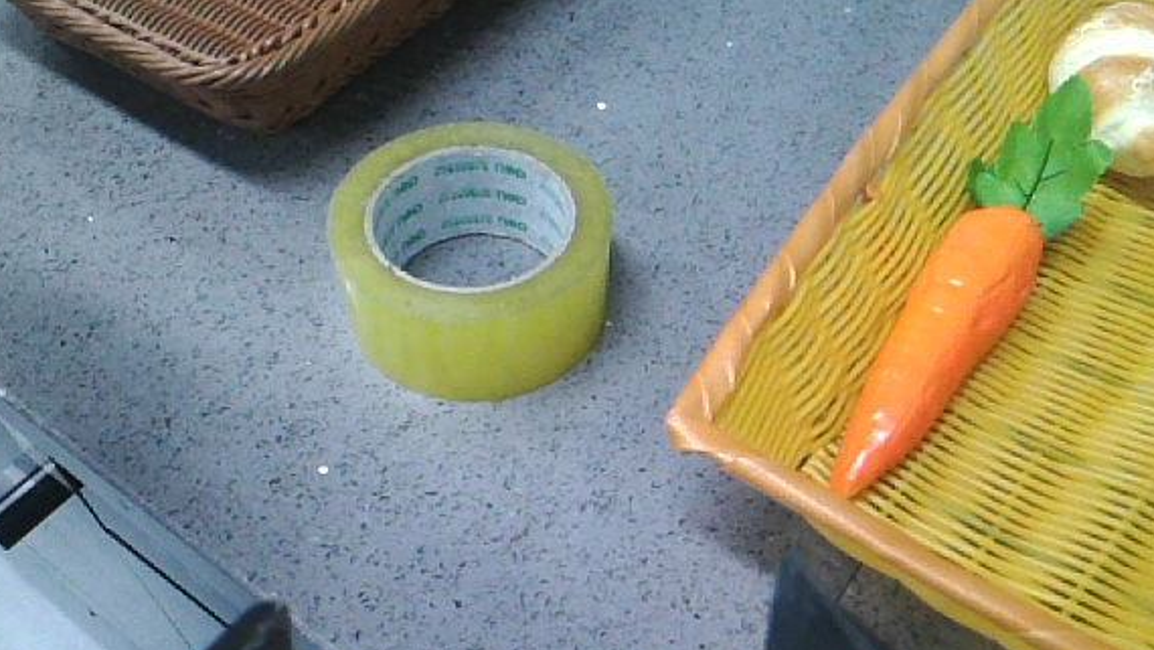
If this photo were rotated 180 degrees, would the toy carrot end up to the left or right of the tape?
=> Left.
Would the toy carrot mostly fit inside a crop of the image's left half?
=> No.
